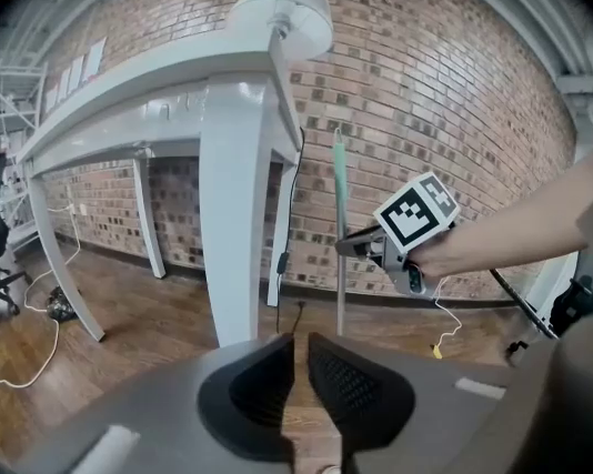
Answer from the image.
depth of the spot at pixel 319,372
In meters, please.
Approx. 0.09 meters

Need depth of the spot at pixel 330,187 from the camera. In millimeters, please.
Approx. 702 millimeters

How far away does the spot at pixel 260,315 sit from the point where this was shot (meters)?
Approx. 0.76 meters

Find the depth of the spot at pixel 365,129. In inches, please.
Approx. 24 inches

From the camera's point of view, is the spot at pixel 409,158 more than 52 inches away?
No

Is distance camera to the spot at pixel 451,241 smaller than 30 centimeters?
Yes

